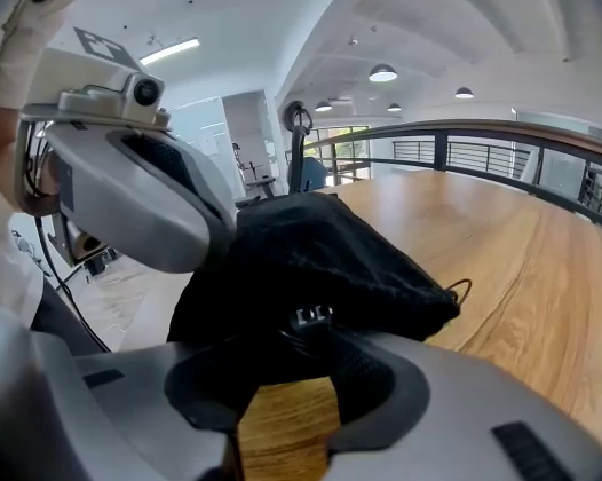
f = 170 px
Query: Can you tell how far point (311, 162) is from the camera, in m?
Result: 1.59
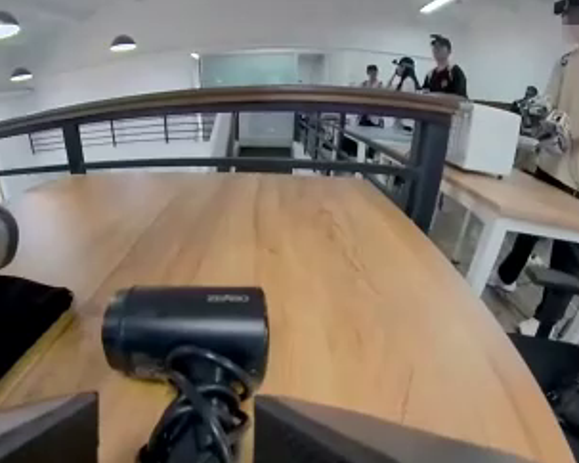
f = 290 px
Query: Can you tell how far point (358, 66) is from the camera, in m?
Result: 5.78
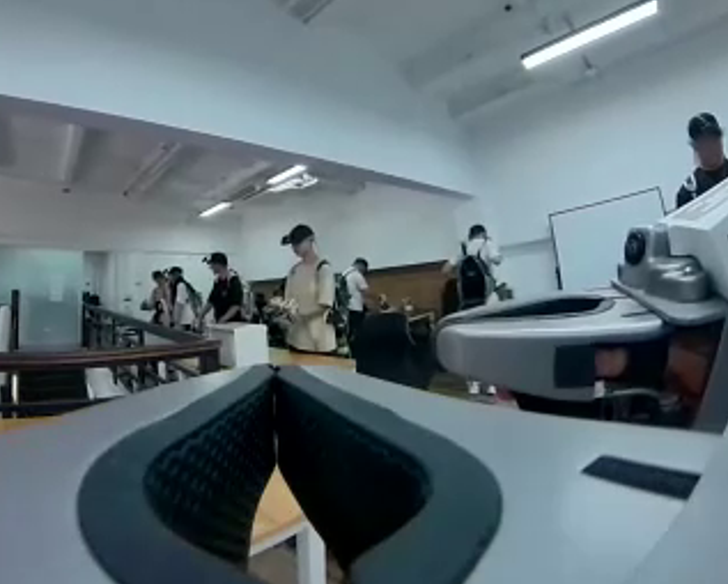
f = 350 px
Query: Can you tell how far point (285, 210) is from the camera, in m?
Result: 5.97
